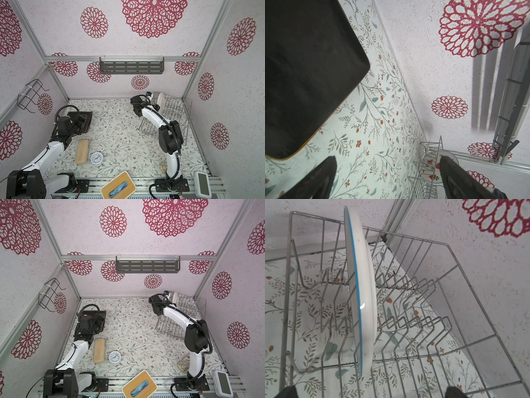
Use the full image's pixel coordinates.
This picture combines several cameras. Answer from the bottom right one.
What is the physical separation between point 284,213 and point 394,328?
12.19 inches

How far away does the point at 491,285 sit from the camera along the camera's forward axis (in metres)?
0.42

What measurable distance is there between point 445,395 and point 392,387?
215 millimetres

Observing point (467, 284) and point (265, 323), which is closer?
point (265, 323)

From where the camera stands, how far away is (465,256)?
1.434 feet

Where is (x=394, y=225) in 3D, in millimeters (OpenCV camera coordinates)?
(-13, -208, 516)

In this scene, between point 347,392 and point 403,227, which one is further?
point 403,227

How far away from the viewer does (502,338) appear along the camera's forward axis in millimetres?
436

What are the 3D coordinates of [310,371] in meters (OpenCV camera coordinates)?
(-0.130, 0.102, 0.228)

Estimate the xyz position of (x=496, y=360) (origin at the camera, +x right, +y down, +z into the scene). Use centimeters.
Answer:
(24.5, 14.7, 45.7)

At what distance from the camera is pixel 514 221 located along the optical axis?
0.36 meters

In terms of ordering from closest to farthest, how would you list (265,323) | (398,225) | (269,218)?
(265,323)
(269,218)
(398,225)

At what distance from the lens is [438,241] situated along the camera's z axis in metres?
0.47

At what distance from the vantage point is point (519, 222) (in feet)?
1.17

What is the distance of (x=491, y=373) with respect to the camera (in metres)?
0.47

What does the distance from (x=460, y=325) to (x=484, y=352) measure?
0.08 meters

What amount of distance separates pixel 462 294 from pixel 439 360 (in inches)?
7.18

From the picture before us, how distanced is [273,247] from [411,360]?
0.37 metres

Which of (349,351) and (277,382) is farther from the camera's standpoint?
(349,351)

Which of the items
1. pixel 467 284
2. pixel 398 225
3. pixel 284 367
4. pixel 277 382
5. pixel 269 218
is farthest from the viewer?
pixel 398 225

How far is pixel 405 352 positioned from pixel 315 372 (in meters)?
0.17

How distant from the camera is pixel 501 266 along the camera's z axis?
396mm

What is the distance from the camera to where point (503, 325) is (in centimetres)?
42.5
